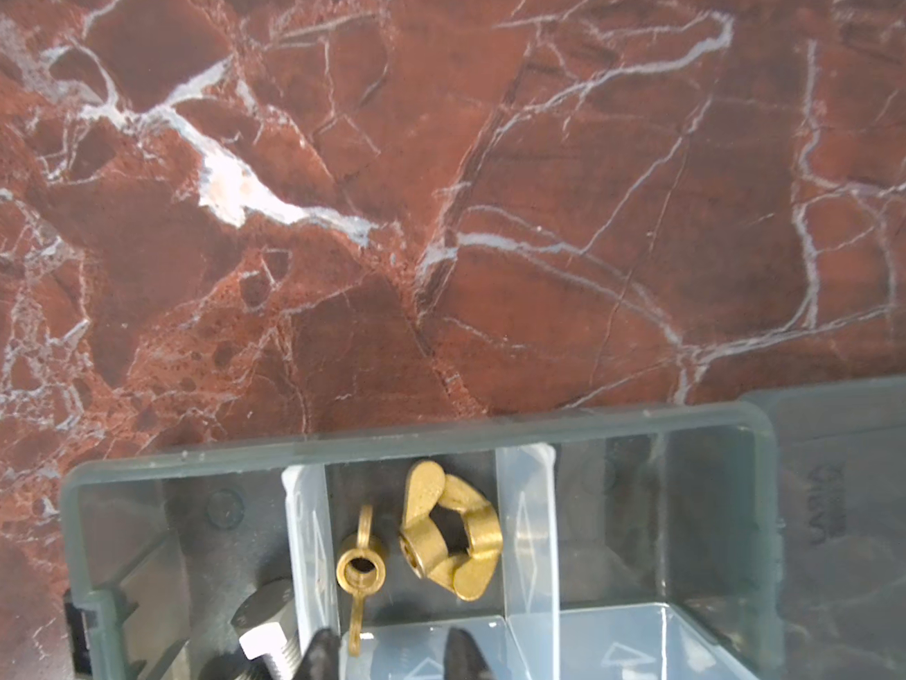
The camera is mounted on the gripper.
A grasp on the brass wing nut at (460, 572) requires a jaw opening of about 0.037 metres.
